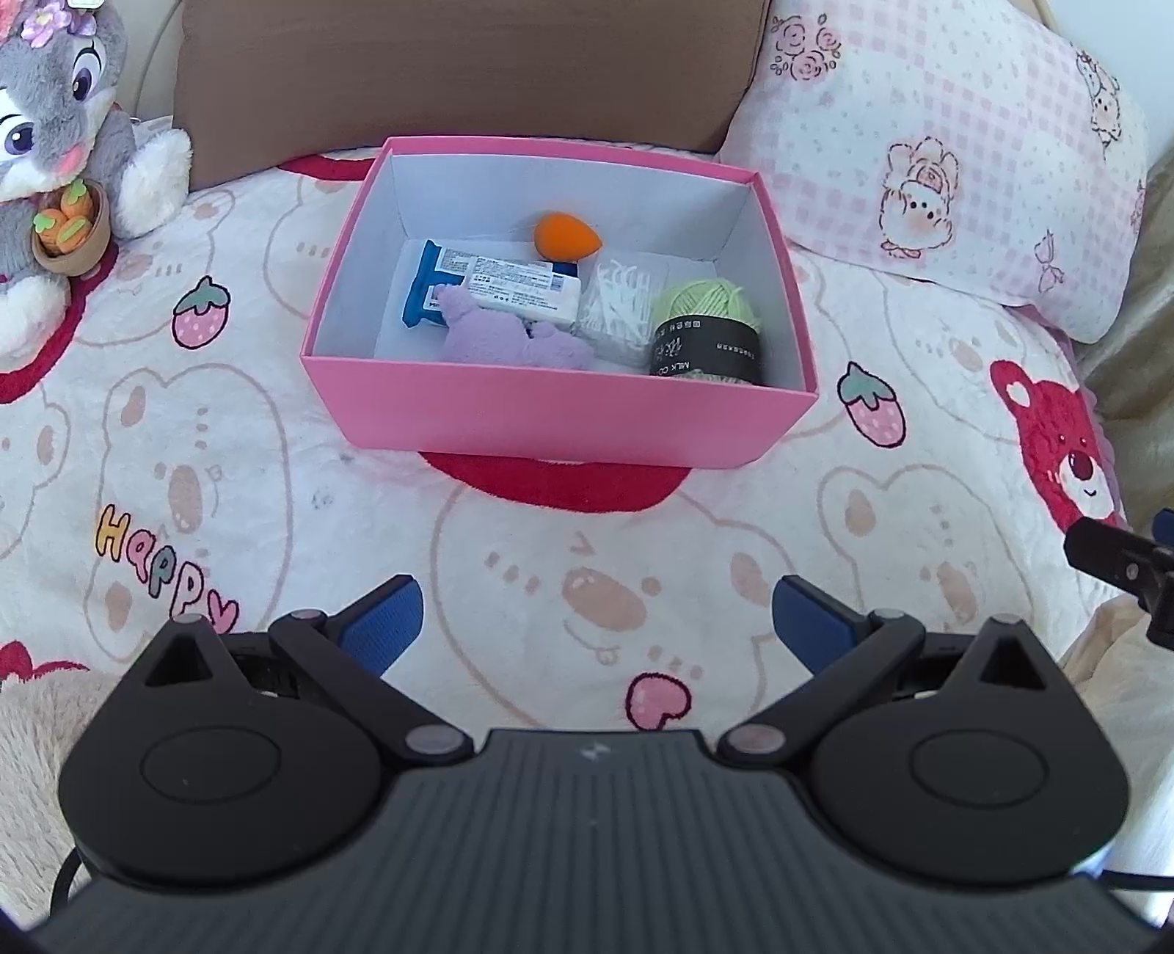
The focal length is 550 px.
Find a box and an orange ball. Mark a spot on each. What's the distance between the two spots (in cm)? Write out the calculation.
Box: at (475, 194), depth ≈ 38.4 cm
Orange ball: at (564, 236), depth ≈ 39.7 cm
Offset across the image ≈ 7.7 cm
Depth offset = 39.7 - 38.4 = 1.3 cm
Total distance = √(offset across the image² + depth offset²) = √(7.7² + 1.3²) = 7.8 cm
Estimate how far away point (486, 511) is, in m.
0.333
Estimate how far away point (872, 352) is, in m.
0.436
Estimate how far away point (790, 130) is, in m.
0.414
